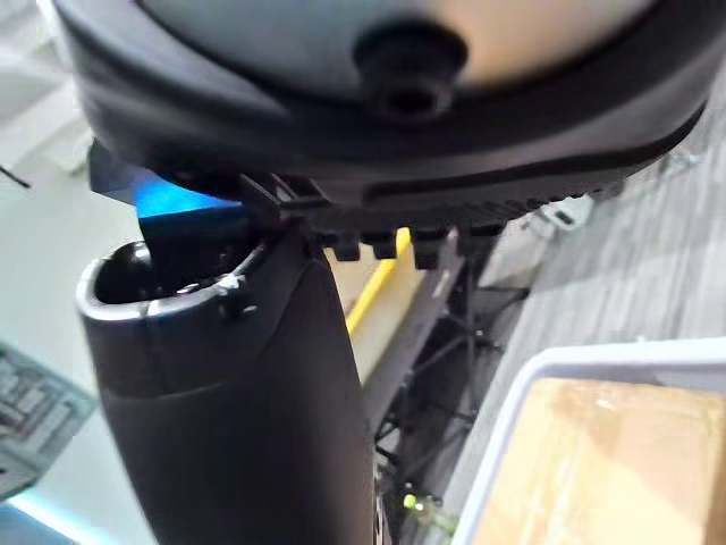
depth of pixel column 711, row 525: 14 cm
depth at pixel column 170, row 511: 6 cm
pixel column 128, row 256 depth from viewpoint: 6 cm
